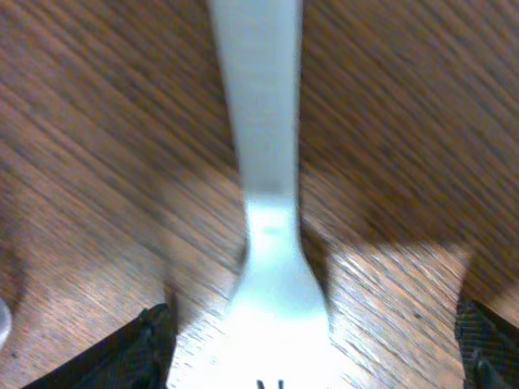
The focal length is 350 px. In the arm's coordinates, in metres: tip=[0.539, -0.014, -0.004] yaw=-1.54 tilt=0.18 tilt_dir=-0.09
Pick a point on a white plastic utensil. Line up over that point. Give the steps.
White plastic utensil: pixel (276, 324)
Spot straight below the gripper: (304, 323)
Error right in the picture ≈ -0.008 m
Error up in the picture ≈ 0.001 m
Picture right, in the arm's axes = (cos(yaw), sin(yaw)) = (cos(-1.54), sin(-1.54)) = (0.031, -1.000)
Picture up, in the arm's axes = (-sin(yaw), cos(yaw)) = (1.000, 0.031)
Move = error right × picture right + error up × picture up = -0.008 × (0.031, -1.000) + 0.001 × (1.000, 0.031) = (0.001, 0.008) m
Goal = tip + move = (0.539, -0.014) + (0.001, 0.008) = (0.540, -0.006) m
Length of the move = √(0.001² + 0.008²) = 0.008 m
Lined up before moving (within 0.02 m)? 0.008 < 0.02, so yes
